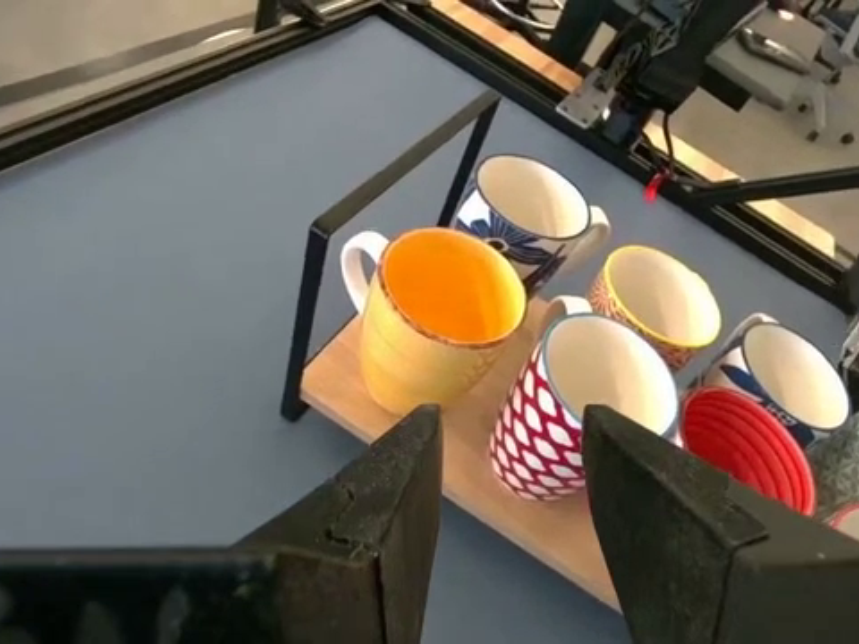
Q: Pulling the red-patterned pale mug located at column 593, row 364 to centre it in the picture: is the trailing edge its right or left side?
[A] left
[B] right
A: B
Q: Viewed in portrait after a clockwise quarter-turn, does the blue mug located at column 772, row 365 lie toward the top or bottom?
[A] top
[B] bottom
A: B
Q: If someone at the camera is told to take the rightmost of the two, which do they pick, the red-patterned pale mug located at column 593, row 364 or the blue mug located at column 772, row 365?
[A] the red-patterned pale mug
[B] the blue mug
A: B
